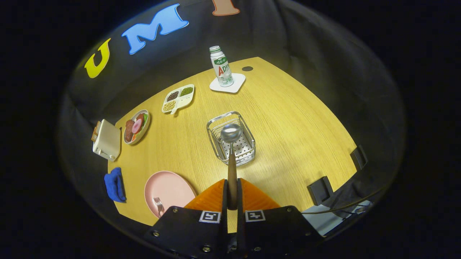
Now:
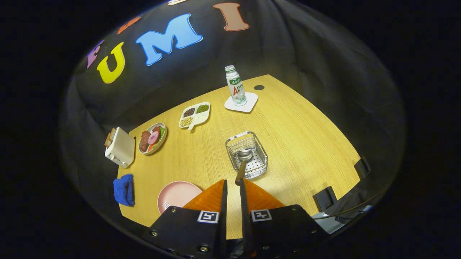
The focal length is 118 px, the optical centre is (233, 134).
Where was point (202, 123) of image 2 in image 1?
[186, 106]
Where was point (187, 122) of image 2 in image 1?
[170, 106]
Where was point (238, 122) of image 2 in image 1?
[224, 103]
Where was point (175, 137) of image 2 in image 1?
[158, 123]
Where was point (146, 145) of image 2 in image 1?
[131, 135]
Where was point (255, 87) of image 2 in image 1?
[243, 69]
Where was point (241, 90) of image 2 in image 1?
[227, 70]
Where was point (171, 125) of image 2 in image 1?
[154, 111]
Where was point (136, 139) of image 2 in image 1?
[121, 129]
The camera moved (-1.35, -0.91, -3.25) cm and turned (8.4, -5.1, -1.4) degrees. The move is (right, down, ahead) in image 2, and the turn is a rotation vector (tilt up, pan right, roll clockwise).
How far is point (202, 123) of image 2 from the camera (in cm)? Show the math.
Match in image 1: (186, 106)
Lens distortion: too large to triangulate
Depth by eye: about 48.8 cm
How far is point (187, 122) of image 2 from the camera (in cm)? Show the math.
Match in image 1: (170, 106)
Lens distortion: too large to triangulate
Depth by eye: about 49.5 cm
